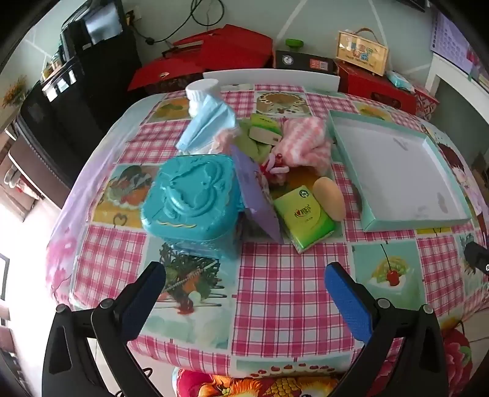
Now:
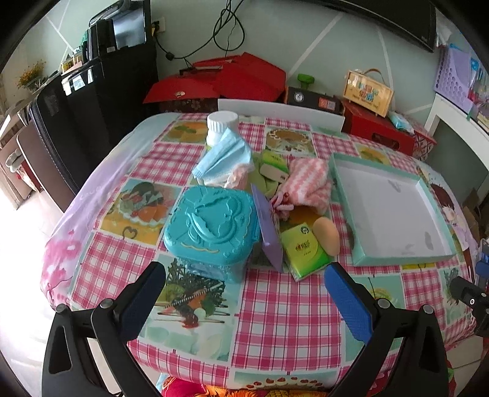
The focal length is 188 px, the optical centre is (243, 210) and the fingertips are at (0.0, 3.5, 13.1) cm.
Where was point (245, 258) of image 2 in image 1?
[231, 230]
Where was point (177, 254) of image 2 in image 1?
[156, 234]
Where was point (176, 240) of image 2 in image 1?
[152, 218]
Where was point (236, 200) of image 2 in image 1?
[215, 165]
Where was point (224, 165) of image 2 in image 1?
[208, 133]
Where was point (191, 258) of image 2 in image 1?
[170, 236]
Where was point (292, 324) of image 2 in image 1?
[297, 302]
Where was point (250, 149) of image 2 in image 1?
[234, 113]
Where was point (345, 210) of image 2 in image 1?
[350, 170]
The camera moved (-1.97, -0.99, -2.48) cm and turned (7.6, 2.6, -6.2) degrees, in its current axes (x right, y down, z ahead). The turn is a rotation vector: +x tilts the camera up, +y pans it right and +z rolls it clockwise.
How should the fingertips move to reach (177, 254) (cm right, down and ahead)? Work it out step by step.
Match in image 1: (156, 234)
Lens distortion: too large to triangulate
Estimated depth ~ 15.2 cm
Right of the camera ~ -5.7 cm
Down from the camera ~ 3.9 cm
Offset = (right, down, depth) - fingertips = (-5.7, 3.9, 15.2) - (0.0, 3.5, 13.1) = (-5.7, 0.4, 2.1) cm
Is that point where the fingertips would close? no
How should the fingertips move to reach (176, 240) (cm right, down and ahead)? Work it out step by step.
Match in image 1: (152, 218)
Lens distortion: too large to triangulate
Estimated depth ~ 15.2 cm
Right of the camera ~ -5.7 cm
Down from the camera ~ 2.6 cm
Offset = (right, down, depth) - fingertips = (-5.7, 2.6, 15.2) - (0.0, 3.5, 13.1) = (-5.7, -0.9, 2.1) cm
Is that point where the fingertips would close? no
